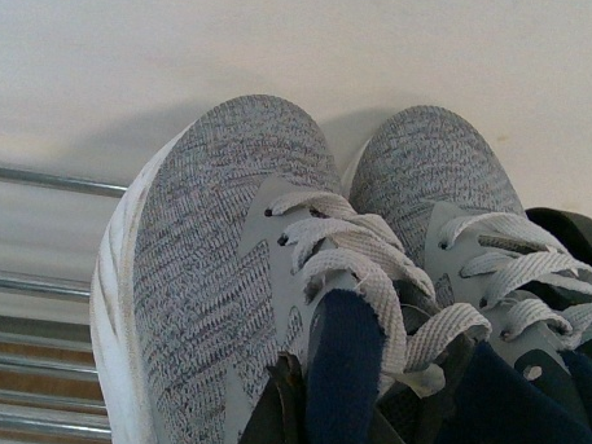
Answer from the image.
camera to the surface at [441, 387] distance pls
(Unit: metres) 0.113
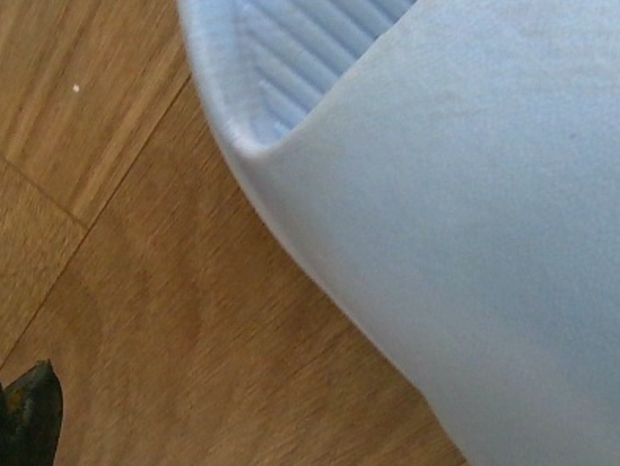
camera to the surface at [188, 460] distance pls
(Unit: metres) 0.180
